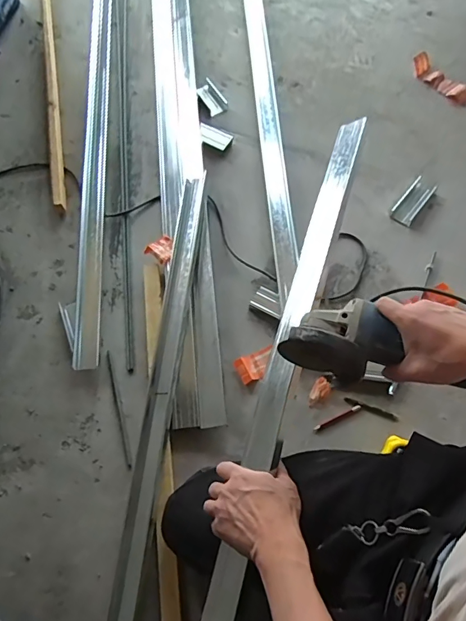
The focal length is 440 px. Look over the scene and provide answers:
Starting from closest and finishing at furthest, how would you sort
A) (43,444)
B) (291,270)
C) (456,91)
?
(43,444) → (291,270) → (456,91)

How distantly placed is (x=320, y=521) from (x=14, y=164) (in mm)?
1020

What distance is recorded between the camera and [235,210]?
98.2 cm

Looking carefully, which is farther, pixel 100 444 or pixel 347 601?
pixel 100 444

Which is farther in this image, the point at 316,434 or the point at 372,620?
the point at 316,434

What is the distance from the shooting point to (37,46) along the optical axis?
3.981ft

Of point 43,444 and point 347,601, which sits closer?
point 347,601

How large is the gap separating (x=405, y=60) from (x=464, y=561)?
3.899 feet

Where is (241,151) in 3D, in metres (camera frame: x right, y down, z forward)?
(0.020, -0.360, 1.053)

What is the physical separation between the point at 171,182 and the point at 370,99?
0.537m

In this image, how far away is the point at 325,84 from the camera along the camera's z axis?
1.156 m

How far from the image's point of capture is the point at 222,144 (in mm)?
1061

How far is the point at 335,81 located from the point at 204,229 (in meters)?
0.557

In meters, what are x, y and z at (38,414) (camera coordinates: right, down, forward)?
(-0.360, 0.196, 0.792)

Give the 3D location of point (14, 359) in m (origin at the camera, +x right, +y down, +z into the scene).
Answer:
(-0.426, 0.098, 0.843)

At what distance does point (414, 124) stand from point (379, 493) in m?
0.904

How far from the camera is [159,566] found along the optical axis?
0.650 m

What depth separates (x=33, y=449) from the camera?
0.765 metres

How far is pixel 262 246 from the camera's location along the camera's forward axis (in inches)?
36.86

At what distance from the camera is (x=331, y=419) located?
30.63 inches

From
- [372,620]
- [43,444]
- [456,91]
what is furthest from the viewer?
[456,91]

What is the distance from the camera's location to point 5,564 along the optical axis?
66.9cm

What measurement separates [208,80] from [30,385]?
84.4cm
